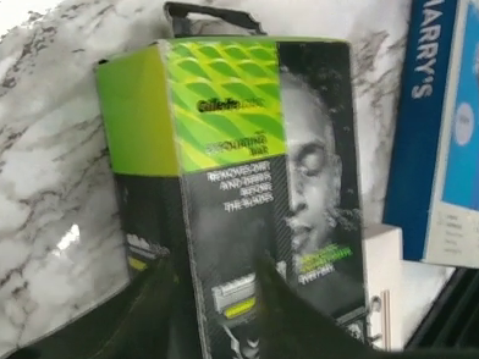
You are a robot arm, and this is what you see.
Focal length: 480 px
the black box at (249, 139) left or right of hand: Right.
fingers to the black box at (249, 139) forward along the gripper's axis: 2.0 in.
